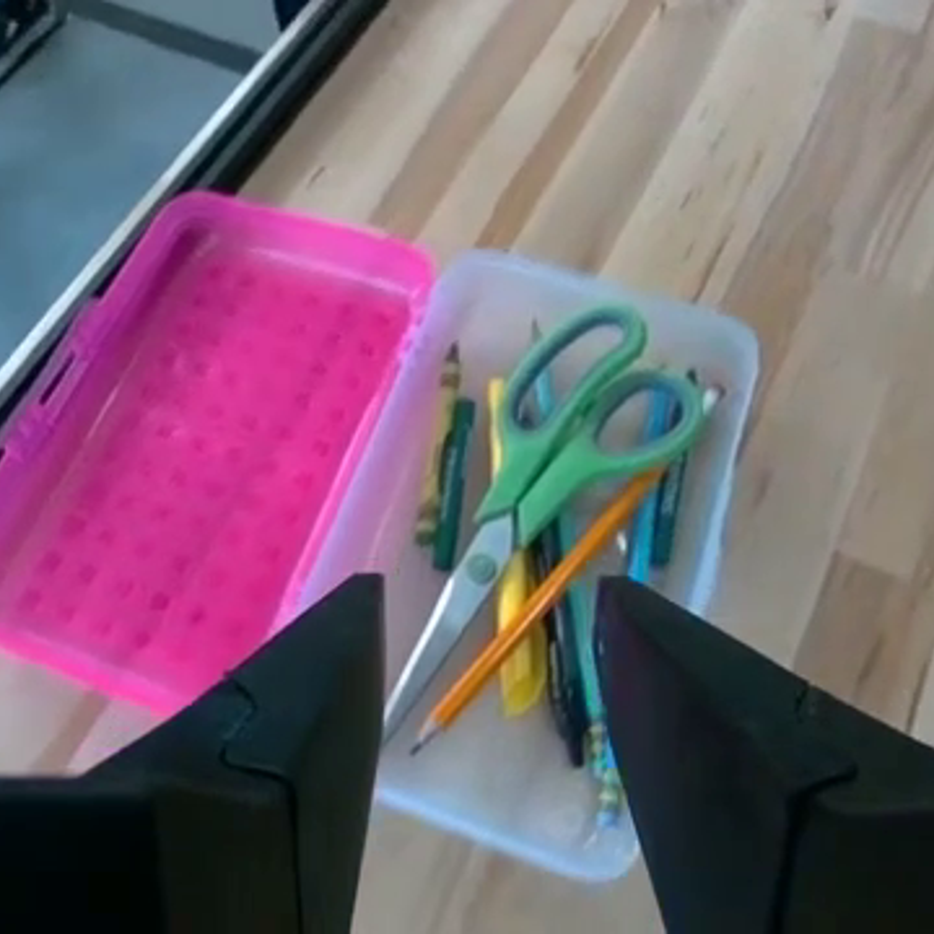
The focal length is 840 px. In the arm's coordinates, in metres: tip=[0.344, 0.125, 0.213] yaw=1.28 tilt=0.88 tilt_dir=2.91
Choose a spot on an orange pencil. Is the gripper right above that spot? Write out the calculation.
Orange pencil: pixel (623, 504)
Where the gripper would land: (503, 830)
Gap right in the picture ≈ 0.051 m
Gap up in the picture ≈ 0.111 m
Picture right, in the arm's axes = (cos(yaw), sin(yaw)) = (cos(1.28), sin(1.28)) = (0.287, 0.958)
Picture up, in the arm's axes = (-sin(yaw), cos(yaw)) = (-0.958, 0.287)
Move = gap right * picture right + gap up * picture up = 0.051 * (0.287, 0.958) + 0.111 * (-0.958, 0.287) = (-0.092, 0.081) m
New position = tip + move = (0.344, 0.125) + (-0.092, 0.081) = (0.252, 0.206) m
Distance to move = sqrt((-0.092)^2 + 0.081^2) = 0.123 m
Lined up (within 0.02 m)? 0.123 >= 0.02, so no
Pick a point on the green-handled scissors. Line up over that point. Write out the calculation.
Green-handled scissors: pixel (556, 457)
Where the gripper would land: (503, 830)
Gap right in the picture ≈ 0.026 m
Gap up in the picture ≈ 0.128 m
Picture right, in the arm's axes = (cos(yaw), sin(yaw)) = (cos(1.28), sin(1.28)) = (0.287, 0.958)
Picture up, in the arm's axes = (-sin(yaw), cos(yaw)) = (-0.958, 0.287)
Move = gap right * picture right + gap up * picture up = 0.026 * (0.287, 0.958) + 0.128 * (-0.958, 0.287) = (-0.115, 0.062) m
New position = tip + move = (0.344, 0.125) + (-0.115, 0.062) = (0.229, 0.187) m
Distance to move = sqrt((-0.115)^2 + 0.062^2) = 0.131 m
Lined up before the move (within 0.02 m)? 0.131 >= 0.02, so no
